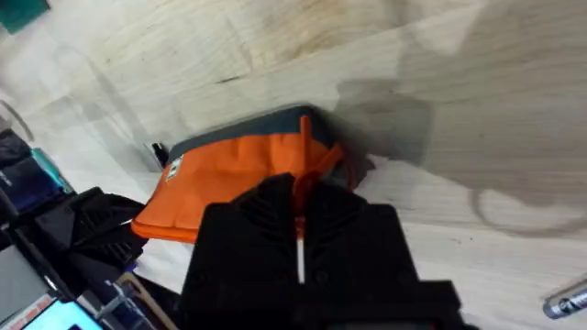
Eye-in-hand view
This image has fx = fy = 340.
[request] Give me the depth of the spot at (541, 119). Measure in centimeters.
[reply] 15.8 centimeters.
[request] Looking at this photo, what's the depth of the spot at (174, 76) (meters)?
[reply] 0.303 meters.
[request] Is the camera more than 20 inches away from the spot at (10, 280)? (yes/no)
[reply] No.
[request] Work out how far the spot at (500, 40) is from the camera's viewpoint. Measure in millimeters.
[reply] 149 millimeters.
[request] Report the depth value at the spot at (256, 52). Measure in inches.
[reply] 9.1 inches.
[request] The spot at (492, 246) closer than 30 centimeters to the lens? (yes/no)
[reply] Yes.
